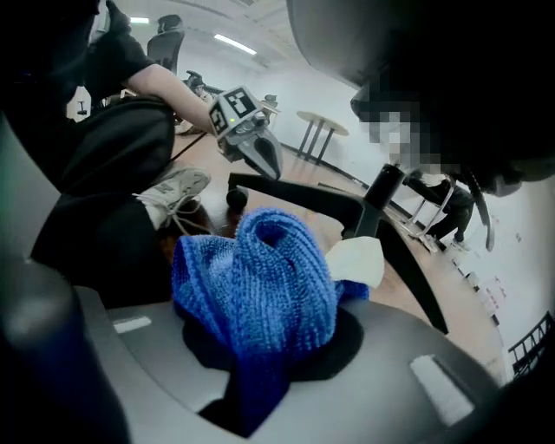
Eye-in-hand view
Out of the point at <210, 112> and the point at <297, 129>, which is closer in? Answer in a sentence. The point at <210, 112> is closer to the camera.
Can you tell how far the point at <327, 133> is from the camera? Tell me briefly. Somewhere near 2197 millimeters.
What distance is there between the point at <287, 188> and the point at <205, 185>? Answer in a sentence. That's roughly 213 millimeters.
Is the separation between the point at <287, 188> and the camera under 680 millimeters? yes
